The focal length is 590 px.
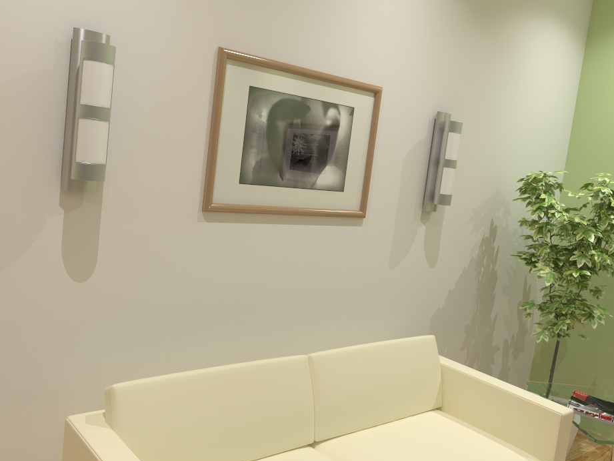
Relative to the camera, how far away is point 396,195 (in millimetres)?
3339

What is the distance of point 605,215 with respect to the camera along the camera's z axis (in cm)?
373

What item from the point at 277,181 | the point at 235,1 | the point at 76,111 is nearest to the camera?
the point at 76,111

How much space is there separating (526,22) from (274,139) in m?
2.16

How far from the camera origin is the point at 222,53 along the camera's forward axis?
2464 mm

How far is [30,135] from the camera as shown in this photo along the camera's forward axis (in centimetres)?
206

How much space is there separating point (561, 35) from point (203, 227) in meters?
3.06

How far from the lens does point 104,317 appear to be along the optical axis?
2.35 meters

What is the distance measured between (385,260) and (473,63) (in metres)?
1.32

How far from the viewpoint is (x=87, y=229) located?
88.5 inches

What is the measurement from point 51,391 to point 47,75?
1.18 m

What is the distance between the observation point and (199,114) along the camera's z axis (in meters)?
2.47

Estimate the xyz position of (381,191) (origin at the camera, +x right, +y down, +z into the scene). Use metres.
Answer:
(0.41, -0.22, 3.25)

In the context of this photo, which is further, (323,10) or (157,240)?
(323,10)

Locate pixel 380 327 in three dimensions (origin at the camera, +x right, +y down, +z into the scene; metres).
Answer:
(0.43, 0.56, 3.44)

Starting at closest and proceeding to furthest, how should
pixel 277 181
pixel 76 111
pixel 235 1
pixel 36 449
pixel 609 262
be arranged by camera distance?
pixel 76 111
pixel 36 449
pixel 235 1
pixel 277 181
pixel 609 262

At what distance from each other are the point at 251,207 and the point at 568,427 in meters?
1.81

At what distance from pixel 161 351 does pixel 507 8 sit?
2923mm

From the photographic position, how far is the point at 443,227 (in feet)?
12.0

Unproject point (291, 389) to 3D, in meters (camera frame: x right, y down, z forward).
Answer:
(-0.07, 0.69, 2.56)

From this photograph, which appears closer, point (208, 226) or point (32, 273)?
point (32, 273)

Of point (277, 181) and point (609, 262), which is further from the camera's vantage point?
point (609, 262)

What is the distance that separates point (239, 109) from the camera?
259cm
